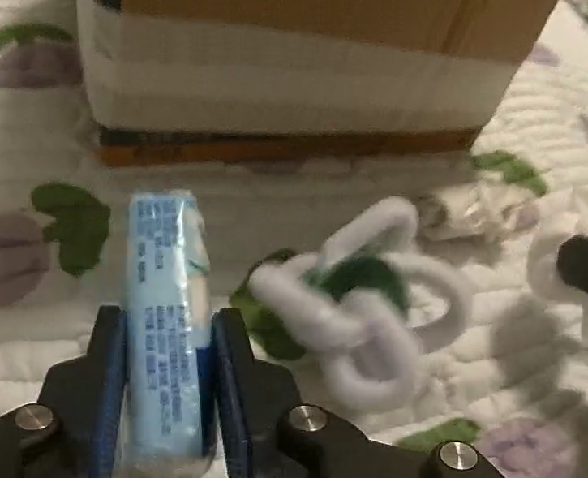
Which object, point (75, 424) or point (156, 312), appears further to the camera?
point (156, 312)

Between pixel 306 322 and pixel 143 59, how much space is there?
0.325 feet

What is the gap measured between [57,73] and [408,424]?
0.220 metres

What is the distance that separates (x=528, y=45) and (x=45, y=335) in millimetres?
253

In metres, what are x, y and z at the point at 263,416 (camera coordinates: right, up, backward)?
(-0.004, -0.031, -0.085)

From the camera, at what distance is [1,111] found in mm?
197

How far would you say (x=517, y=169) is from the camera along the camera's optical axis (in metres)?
0.271

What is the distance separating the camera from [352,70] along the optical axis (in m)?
0.187

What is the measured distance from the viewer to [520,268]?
0.227 metres

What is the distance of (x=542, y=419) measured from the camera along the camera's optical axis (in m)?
0.176

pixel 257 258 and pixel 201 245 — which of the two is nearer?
pixel 201 245

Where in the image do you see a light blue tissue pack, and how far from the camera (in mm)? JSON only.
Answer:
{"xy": [168, 316], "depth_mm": 111}

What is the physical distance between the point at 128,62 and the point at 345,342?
113 mm

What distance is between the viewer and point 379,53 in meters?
0.184

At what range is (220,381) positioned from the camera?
0.335ft

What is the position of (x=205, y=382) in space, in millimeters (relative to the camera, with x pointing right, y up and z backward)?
(-18, -32, -106)

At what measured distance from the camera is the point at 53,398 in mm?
80

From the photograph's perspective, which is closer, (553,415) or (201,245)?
(201,245)
